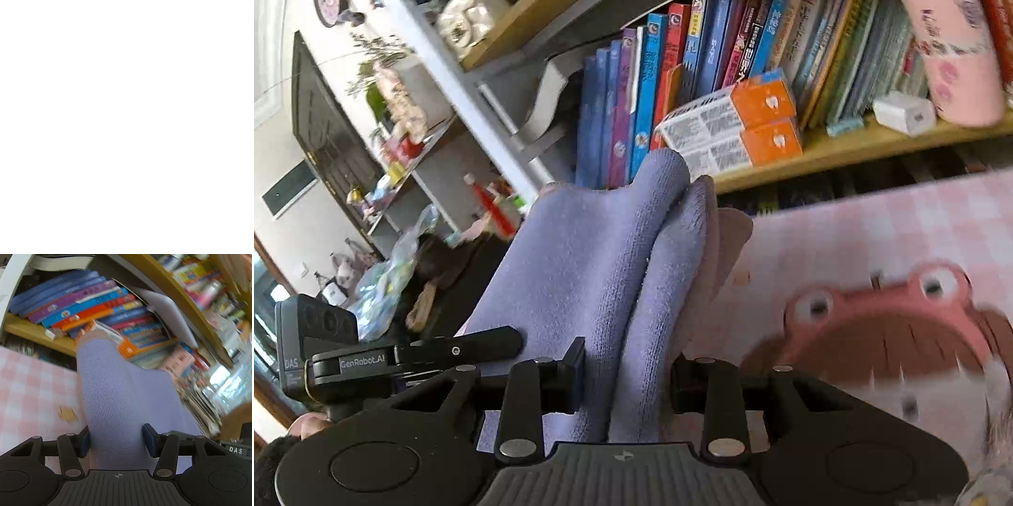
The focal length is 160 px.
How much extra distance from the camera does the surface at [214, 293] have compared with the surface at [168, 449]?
34.0 cm
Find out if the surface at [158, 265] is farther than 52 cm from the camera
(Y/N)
N
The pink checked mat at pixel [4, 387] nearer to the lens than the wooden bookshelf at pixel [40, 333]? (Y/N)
Y
